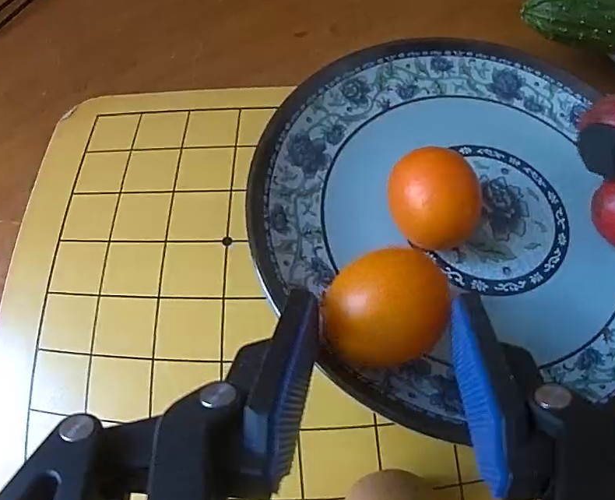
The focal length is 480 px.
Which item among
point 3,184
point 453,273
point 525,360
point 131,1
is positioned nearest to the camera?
point 525,360

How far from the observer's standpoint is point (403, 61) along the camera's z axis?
195mm

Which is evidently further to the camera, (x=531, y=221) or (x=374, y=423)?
(x=531, y=221)

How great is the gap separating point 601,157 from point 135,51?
0.765 feet

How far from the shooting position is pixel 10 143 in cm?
20.4

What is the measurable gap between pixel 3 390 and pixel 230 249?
0.103m

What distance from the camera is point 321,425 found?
0.139 metres

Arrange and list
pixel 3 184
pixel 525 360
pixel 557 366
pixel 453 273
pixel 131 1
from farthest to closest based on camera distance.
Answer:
1. pixel 131 1
2. pixel 3 184
3. pixel 453 273
4. pixel 557 366
5. pixel 525 360

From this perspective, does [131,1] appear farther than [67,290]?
Yes

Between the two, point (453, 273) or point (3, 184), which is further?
point (3, 184)

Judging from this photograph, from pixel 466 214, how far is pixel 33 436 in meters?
0.164

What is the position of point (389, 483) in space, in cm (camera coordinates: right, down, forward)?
(1.9, 6.1, 11.2)

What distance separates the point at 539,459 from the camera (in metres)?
0.066

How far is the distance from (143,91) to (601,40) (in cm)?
22.7

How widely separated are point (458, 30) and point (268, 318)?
0.193 m

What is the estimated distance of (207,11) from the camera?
251 mm

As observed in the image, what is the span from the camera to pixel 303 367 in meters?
0.101

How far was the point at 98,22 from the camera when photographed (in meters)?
0.252

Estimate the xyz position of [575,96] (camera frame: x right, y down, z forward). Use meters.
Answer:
(0.122, -0.068, 0.185)

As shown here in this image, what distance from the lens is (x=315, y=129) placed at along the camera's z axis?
180 mm

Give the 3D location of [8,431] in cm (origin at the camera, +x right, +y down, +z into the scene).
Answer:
(-10.7, 6.7, 13.5)

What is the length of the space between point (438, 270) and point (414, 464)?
0.201 ft

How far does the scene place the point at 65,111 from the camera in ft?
0.698
